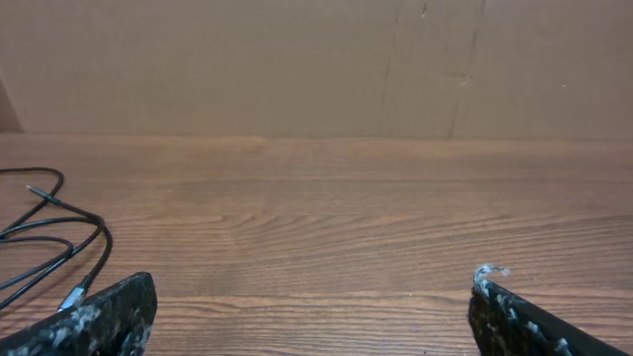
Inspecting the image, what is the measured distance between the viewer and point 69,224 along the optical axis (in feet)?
1.219

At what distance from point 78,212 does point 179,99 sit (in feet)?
0.878

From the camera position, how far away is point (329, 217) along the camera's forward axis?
15.80 inches

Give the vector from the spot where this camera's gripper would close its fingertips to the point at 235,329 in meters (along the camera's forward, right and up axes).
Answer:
(0.170, -0.067, -0.091)

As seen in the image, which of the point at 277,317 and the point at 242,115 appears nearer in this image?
the point at 277,317

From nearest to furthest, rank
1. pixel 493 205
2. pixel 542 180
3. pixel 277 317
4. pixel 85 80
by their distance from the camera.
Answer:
pixel 277 317 < pixel 493 205 < pixel 542 180 < pixel 85 80

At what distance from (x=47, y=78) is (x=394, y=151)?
0.618 meters

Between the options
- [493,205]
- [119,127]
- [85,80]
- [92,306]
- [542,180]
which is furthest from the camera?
[119,127]

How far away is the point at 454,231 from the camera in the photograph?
38.4 centimetres

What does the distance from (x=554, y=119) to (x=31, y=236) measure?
2.796 feet

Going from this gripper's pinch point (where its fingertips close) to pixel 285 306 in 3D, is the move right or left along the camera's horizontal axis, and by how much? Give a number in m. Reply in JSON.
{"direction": "left", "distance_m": 0.028}

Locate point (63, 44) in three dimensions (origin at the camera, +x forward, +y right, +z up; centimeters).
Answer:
(52.8, -42.1, 22.2)

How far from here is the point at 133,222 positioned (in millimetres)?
382

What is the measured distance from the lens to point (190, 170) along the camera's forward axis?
0.493 meters

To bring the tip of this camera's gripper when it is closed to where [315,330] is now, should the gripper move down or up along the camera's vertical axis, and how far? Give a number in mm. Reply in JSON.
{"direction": "down", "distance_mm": 93}

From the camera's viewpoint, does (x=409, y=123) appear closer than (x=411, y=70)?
No

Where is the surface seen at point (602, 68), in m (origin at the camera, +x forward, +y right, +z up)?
(0.586, 0.525, 0.203)

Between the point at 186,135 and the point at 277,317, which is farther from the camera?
the point at 186,135

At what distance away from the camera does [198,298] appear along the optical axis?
0.291 m

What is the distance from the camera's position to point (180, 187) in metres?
0.450

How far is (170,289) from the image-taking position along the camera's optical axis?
11.75 inches

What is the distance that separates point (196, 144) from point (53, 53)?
0.274 m

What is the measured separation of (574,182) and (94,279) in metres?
0.651

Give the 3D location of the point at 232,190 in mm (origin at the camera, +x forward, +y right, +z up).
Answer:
(449, -118, -16)

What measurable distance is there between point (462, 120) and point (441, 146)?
0.249ft

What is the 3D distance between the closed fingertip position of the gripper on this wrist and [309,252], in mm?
255

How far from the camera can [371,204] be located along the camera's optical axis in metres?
0.430
